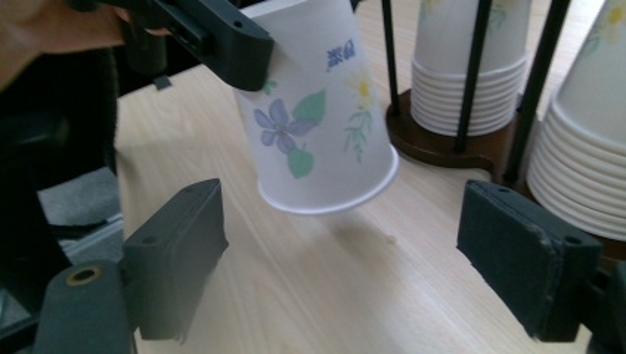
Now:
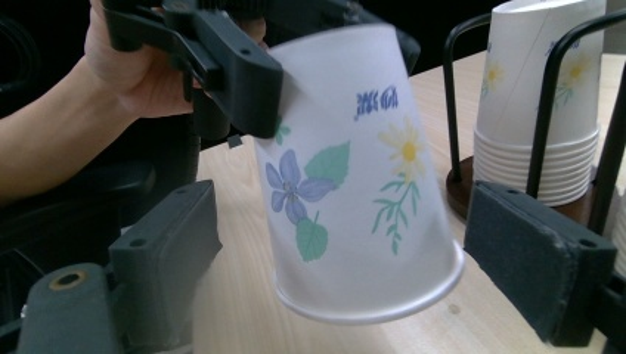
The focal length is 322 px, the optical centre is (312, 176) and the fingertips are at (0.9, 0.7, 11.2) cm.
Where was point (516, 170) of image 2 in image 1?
[450, 100]
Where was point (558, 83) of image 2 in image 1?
[493, 6]
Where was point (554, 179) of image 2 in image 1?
[484, 107]
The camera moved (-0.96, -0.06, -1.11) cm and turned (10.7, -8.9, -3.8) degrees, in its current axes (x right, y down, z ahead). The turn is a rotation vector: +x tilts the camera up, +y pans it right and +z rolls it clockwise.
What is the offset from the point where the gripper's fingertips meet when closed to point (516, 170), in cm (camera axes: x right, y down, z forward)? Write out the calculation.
Match in image 1: (450, 100)
Lens distortion: small
Corrected for the turn = (450, 100) rotated by (-10.7, 8.9, 3.8) degrees = (513, 169)
Parallax in x = 513 - 516 = -3 px, too small to triangulate
Estimated depth ≈ 20.9 cm
Right of the camera = (x - centre x) · depth / focal length = (516 - 312) · 20.9 / 322 = 13.2 cm
Down from the camera = (y - centre y) · depth / focal length = (170 - 176) · 20.9 / 322 = -0.4 cm
From the fingertips = (right, down, depth) - fingertips = (13.2, -0.4, 20.9) - (0.9, 0.7, 11.2) = (12.3, -1.1, 9.7) cm
Is that point where the fingertips would close? no
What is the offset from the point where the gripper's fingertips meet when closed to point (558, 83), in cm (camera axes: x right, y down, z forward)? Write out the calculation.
Match in image 1: (493, 6)
Lens distortion: small
Corrected for the turn = (493, 6) rotated by (-10.7, 8.9, 3.8) degrees = (558, 77)
Parallax in y = 77 - 83 = -6 px, too small to triangulate
Estimated depth ≈ 17.8 cm
Right of the camera ≈ 13.8 cm
Down from the camera ≈ -5.2 cm
From the fingertips = (right, down, depth) - fingertips = (13.8, -5.2, 17.8) - (0.9, 0.7, 11.2) = (12.9, -5.9, 6.6) cm
Is that point where the fingertips would close? no
